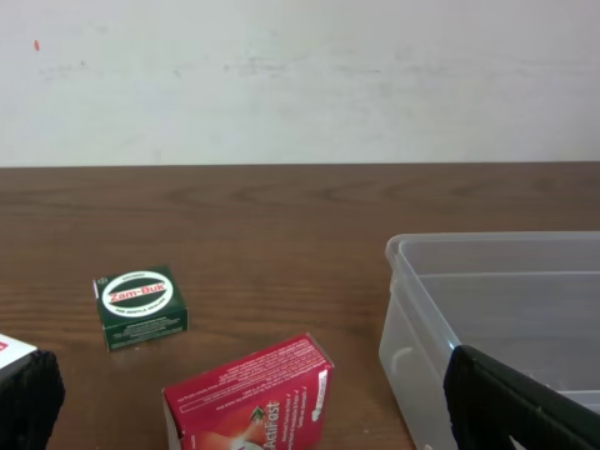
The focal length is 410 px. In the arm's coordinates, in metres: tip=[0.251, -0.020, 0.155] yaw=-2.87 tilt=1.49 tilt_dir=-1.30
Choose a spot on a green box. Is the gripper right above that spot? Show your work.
Green box: at (143, 310)
Going straight down, the gripper lands: below the picture
Offset right in the picture ≈ -0.071 m
Offset up in the picture ≈ 0.169 m
Picture right, in the arm's axes = (cos(yaw), sin(yaw)) = (cos(-2.87), sin(-2.87)) = (-0.963, -0.268)
Picture up, in the arm's axes = (-sin(yaw), cos(yaw)) = (0.268, -0.963)
Move = offset right × picture right + offset up × picture up = -0.071 × (-0.963, -0.268) + 0.169 × (0.268, -0.963) = (0.114, -0.144) m
Target = tip + move = (0.251, -0.020) + (0.114, -0.144) = (0.365, -0.164) m
Length of the move = √(0.114² + (-0.144)²) = 0.184 m
Lined up (within 0.02 m)? 0.184 ≥ 0.02, so no
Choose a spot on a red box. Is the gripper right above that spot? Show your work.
Red box: at (248, 406)
Going straight down, the gripper lands: below the picture
Offset right in the picture ≈ 0.007 m
Offset up in the picture ≈ 0.058 m
Picture right, in the arm's axes = (cos(yaw), sin(yaw)) = (cos(-2.87), sin(-2.87)) = (-0.963, -0.268)
Picture up, in the arm's axes = (-sin(yaw), cos(yaw)) = (0.268, -0.963)
Move = offset right × picture right + offset up × picture up = 0.007 × (-0.963, -0.268) + 0.058 × (0.268, -0.963) = (0.009, -0.058) m
Target = tip + move = (0.251, -0.020) + (0.009, -0.058) = (0.260, -0.078) m
Length of the move = √(0.009² + (-0.058)²) = 0.059 m
Lined up (within 0.02 m)? 0.059 ≥ 0.02, so no
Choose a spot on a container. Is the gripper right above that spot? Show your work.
Container: at (529, 295)
Going straight down, the gripper lands: below the picture
Offset right in the picture ≈ 0.218 m
Offset up in the picture ≈ 0.168 m
Picture right, in the arm's axes = (cos(yaw), sin(yaw)) = (cos(-2.87), sin(-2.87)) = (-0.963, -0.268)
Picture up, in the arm's axes = (-sin(yaw), cos(yaw)) = (0.268, -0.963)
Move = offset right × picture right + offset up × picture up = 0.218 × (-0.963, -0.268) + 0.168 × (0.268, -0.963) = (-0.165, -0.220) m
Target = tip + move = (0.251, -0.020) + (-0.165, -0.220) = (0.086, -0.240) m
Length of the move = √((-0.165)² + (-0.220)²) = 0.275 m
Lined up (within 0.02 m)? 0.275 ≥ 0.02, so no
